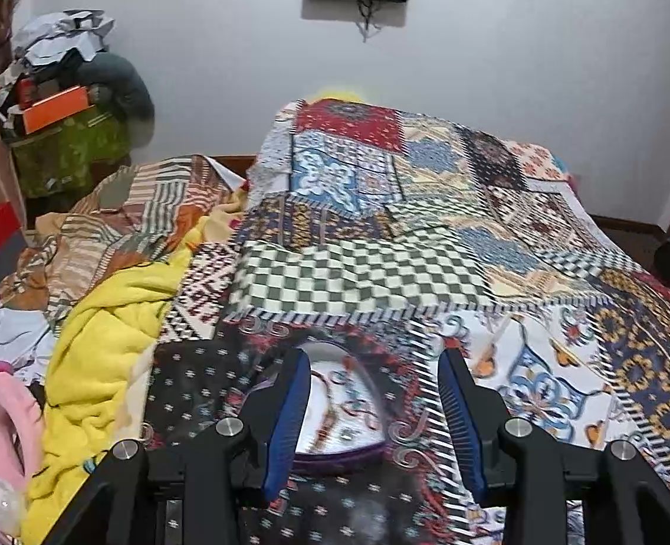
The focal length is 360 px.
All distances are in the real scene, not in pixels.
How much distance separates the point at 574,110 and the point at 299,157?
150.1 cm

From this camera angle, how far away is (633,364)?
10.59 inches

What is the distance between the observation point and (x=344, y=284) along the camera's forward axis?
0.358m

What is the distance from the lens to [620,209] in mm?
1657

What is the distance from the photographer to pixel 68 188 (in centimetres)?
115.4

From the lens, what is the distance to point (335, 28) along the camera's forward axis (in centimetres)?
121.6

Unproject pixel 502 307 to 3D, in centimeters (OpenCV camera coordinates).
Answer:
(16.5, 3.5, 33.0)

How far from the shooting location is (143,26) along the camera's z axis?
1.156m

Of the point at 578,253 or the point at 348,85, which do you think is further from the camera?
the point at 348,85

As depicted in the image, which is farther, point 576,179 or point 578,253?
point 576,179

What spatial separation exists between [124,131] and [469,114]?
1.581 metres

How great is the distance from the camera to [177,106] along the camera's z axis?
1415 millimetres

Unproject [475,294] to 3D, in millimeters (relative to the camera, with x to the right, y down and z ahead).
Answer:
(138, 22, 339)

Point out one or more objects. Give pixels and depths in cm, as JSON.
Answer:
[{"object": "yellow blanket", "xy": [97, 359], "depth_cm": 33.4}, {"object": "tray", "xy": [339, 418], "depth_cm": 23.6}]

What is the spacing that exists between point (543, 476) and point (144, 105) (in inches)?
68.62

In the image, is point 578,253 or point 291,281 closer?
point 291,281

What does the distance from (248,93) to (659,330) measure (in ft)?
5.176

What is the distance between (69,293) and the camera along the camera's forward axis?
1.815 feet
